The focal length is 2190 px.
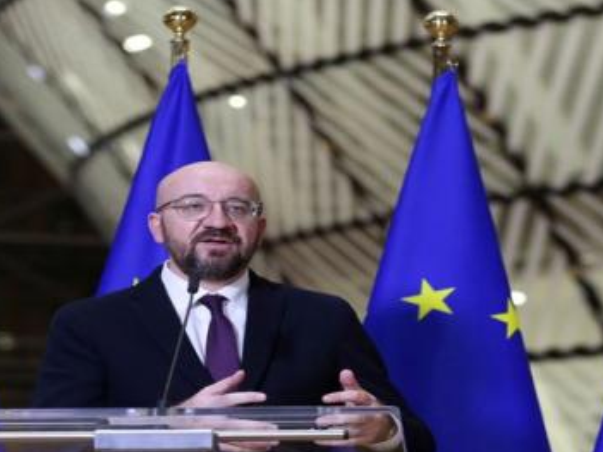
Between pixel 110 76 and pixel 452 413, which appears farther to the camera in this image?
pixel 110 76

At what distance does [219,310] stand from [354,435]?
1.12 meters

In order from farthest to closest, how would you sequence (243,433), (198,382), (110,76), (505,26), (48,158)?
(48,158) > (110,76) > (505,26) > (198,382) > (243,433)

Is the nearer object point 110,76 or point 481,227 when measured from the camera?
point 481,227

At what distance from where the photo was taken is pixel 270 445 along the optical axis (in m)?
3.84

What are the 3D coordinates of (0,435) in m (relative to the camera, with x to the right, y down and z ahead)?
(-0.51, 0.36, 3.72)

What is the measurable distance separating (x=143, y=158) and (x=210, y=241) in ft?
7.80

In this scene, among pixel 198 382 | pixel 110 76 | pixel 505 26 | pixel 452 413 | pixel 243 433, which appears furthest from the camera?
pixel 110 76

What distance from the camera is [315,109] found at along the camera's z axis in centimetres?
1053

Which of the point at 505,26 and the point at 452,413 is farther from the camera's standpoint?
the point at 505,26

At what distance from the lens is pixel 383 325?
651 cm

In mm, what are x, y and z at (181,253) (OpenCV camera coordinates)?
(-259, 59, 4704)

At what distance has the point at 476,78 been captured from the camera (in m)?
9.76

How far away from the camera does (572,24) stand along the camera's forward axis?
372 inches

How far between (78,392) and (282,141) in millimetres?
5975

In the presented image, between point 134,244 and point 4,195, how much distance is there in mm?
15889

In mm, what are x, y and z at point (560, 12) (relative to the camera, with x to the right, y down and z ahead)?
(1114, -916, 9455)

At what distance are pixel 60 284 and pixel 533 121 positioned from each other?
41.8 feet

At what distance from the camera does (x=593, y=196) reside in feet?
32.7

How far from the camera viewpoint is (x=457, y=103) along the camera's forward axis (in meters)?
6.67

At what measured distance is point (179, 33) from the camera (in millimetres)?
6994

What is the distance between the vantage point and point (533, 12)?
9.51m

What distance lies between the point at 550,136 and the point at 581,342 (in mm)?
1318
